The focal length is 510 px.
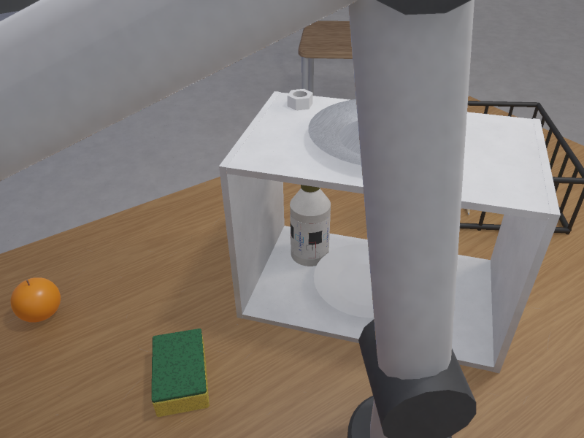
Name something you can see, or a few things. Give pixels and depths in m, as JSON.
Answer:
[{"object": "sponge", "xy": [179, 373], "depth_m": 0.645}, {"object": "bottle", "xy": [309, 225], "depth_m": 0.787}, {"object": "nut", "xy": [299, 99], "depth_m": 0.710}]

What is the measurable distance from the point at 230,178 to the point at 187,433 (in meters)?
0.313

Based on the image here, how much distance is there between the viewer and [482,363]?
2.247 feet

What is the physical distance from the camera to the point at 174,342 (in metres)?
0.684

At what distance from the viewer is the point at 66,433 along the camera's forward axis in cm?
62.4

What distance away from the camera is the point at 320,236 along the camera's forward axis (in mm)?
804

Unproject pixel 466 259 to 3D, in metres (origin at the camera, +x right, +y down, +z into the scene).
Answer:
(0.289, 0.067, 0.847)

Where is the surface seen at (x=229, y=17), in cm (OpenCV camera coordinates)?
(-2.9, -9.5, 24.0)

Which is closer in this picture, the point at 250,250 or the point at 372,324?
the point at 372,324

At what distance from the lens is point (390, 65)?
279mm

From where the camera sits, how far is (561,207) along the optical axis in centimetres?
93.4

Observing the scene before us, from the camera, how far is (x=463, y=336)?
2.366 ft

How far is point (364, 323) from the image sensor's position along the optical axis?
0.743 metres

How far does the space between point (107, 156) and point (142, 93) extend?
7.358ft

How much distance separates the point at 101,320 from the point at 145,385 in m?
0.146

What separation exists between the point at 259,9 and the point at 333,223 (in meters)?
0.716

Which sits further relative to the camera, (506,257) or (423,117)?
(506,257)
